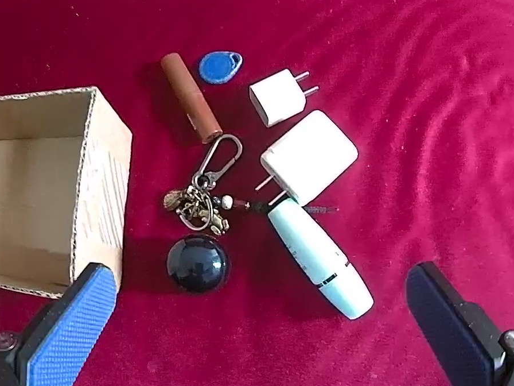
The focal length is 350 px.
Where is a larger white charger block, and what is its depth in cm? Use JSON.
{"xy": [308, 157], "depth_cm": 22.2}
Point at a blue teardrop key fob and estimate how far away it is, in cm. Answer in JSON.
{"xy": [220, 66], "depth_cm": 25.8}
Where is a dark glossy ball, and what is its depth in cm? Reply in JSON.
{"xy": [197, 263], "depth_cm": 19.1}
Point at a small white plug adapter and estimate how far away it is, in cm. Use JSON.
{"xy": [279, 96], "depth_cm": 23.2}
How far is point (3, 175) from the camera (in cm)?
22.5
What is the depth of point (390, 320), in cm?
21.7
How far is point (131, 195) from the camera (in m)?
0.233
